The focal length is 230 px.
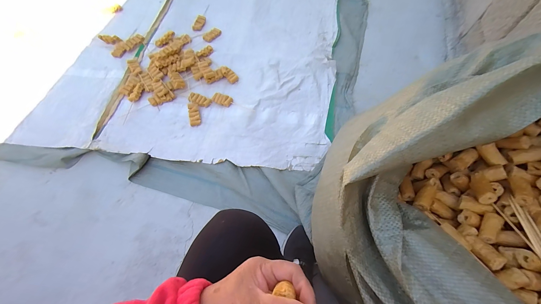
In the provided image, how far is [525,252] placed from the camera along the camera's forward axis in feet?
0.931

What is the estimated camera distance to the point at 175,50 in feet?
3.443

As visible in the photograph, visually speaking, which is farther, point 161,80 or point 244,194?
point 161,80

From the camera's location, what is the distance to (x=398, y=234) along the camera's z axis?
267 mm

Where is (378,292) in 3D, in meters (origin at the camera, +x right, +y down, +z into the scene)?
(0.121, 0.157, 0.263)

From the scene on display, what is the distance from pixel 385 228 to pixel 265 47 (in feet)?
3.329

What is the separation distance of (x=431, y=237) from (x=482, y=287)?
0.058 metres

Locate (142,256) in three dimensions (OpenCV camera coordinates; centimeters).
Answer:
(-39.3, 32.1, 71.9)

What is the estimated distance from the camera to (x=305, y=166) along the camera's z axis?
0.830 meters

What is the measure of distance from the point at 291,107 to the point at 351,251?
728mm

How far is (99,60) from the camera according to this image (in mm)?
1099

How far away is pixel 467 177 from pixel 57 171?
1185 mm

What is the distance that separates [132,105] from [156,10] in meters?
0.630

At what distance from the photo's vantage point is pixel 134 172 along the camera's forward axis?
0.811 metres

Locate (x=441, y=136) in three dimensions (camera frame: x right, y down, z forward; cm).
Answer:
(18.0, -1.6, 24.7)

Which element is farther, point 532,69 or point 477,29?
point 477,29

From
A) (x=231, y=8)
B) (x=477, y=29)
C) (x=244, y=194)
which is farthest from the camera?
(x=231, y=8)

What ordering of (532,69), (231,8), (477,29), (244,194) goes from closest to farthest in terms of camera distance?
(532,69)
(244,194)
(477,29)
(231,8)

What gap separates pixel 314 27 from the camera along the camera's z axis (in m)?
1.177

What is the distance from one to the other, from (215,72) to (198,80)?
0.086m

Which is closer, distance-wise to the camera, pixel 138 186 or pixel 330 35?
pixel 138 186

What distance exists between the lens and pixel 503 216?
0.321 metres

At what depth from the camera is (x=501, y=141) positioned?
1.185ft
